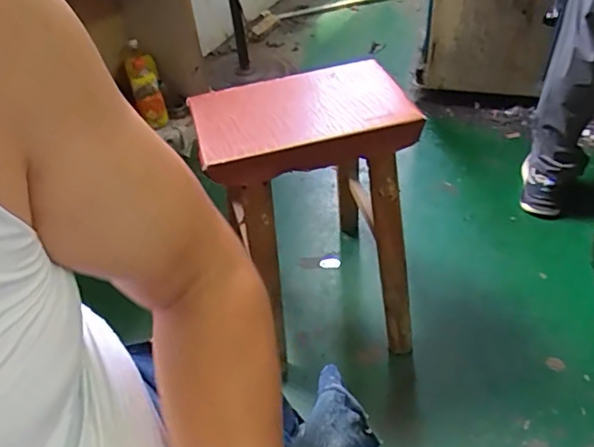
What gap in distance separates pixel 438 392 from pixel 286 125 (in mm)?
624

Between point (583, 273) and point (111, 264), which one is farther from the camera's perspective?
point (583, 273)

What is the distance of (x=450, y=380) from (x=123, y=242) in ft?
3.16

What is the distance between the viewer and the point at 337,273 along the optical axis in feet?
4.32

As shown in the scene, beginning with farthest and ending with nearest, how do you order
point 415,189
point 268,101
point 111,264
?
point 415,189, point 268,101, point 111,264

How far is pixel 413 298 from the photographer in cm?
126.5

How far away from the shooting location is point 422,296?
1.26 metres

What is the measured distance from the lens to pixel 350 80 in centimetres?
97.3

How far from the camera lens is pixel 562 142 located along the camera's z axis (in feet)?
4.17

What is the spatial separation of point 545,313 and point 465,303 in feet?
0.56

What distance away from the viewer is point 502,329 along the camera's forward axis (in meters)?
1.17

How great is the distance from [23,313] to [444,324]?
43.02 inches

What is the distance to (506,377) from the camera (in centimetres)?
109.3

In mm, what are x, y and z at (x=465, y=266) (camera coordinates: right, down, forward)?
(413, 106, 1308)

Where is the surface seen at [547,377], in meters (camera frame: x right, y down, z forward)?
(0.505, 0.311, 1.077)

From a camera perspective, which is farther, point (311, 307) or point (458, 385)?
point (311, 307)

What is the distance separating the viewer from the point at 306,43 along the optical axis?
234.1cm

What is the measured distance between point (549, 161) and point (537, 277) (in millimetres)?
302

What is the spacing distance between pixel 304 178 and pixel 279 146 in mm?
713

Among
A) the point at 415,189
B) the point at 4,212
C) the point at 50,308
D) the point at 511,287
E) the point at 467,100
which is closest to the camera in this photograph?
the point at 4,212

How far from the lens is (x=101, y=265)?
0.30 meters

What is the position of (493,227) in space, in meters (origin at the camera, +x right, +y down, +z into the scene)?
(0.509, 0.011, 1.377)
